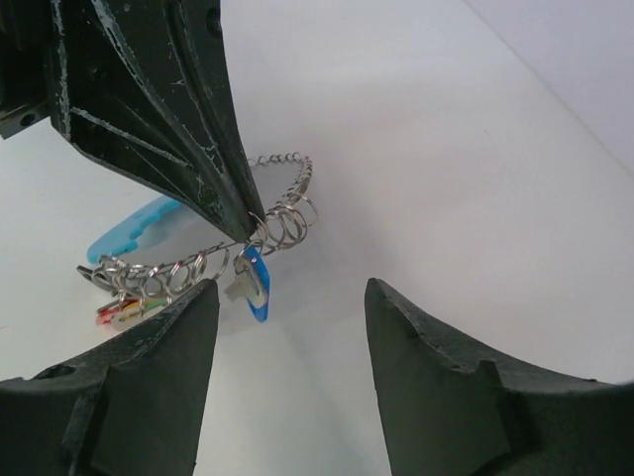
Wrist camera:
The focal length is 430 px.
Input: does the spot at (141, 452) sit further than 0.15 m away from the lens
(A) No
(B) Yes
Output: (A) No
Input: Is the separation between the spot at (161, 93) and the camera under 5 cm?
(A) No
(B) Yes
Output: (A) No
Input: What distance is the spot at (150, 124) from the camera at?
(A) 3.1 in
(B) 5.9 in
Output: (B) 5.9 in
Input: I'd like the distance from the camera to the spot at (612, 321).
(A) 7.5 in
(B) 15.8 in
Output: (B) 15.8 in
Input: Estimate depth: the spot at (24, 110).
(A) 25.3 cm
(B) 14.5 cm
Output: (B) 14.5 cm
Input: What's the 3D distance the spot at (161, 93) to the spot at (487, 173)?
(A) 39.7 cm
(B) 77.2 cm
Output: (A) 39.7 cm
